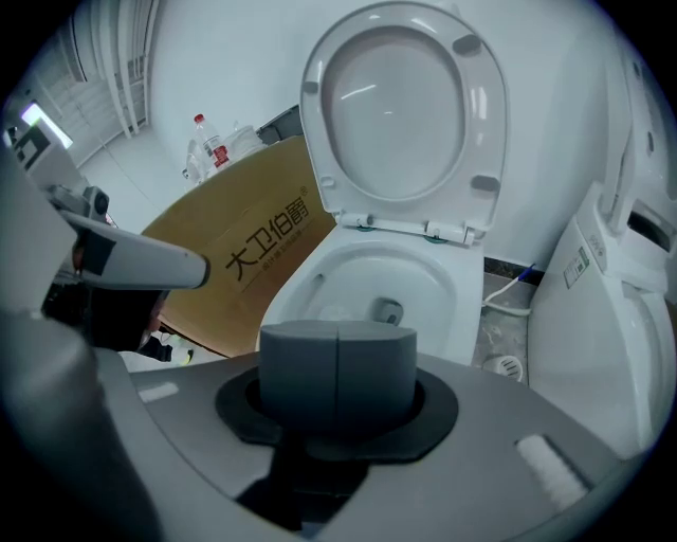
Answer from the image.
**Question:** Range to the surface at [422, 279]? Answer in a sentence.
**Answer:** It's 0.327 meters away.

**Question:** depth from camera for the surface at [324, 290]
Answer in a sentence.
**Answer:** It's 0.391 meters away.

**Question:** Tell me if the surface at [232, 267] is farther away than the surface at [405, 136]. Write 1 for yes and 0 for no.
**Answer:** 1

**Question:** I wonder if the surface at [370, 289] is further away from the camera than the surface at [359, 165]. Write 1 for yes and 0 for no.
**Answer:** 1

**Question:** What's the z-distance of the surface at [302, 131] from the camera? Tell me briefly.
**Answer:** Roughly 0.430 meters.

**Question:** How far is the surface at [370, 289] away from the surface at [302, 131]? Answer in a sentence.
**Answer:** It's about 0.554 meters.

